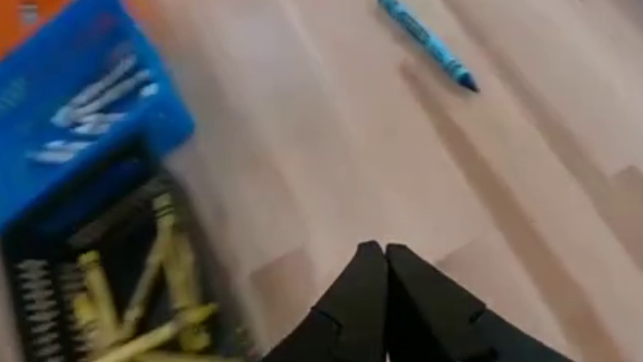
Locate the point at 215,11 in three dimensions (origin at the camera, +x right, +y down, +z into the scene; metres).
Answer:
(-0.077, -0.123, 0.368)

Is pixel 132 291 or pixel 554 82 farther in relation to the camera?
pixel 132 291

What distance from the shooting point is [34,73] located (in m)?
0.35

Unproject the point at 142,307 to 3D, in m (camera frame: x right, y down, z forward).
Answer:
(-0.106, 0.075, 0.302)

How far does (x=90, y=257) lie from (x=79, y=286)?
1.9cm

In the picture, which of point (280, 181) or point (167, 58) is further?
point (167, 58)

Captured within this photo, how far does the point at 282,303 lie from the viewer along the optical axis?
0.28 metres

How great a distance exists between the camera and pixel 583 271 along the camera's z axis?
0.23 meters

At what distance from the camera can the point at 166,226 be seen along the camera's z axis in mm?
304

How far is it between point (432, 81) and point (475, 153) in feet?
0.17

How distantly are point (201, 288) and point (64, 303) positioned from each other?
0.275 ft

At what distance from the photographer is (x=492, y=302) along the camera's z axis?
0.24m

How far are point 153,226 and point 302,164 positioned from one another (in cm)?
10.5

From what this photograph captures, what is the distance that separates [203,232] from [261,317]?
0.07 metres

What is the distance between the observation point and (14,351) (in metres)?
0.34

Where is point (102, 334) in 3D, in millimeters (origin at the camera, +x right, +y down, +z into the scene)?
(-126, 89, 294)

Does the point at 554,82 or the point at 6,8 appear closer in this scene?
the point at 554,82

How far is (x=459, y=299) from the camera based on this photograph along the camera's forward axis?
0.08m

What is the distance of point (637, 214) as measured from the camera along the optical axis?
0.23m

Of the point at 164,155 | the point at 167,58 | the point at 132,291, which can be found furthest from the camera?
the point at 167,58

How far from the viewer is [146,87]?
1.177ft

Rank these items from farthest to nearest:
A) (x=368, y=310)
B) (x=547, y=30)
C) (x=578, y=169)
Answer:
1. (x=547, y=30)
2. (x=578, y=169)
3. (x=368, y=310)

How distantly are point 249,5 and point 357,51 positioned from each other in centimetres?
9.6
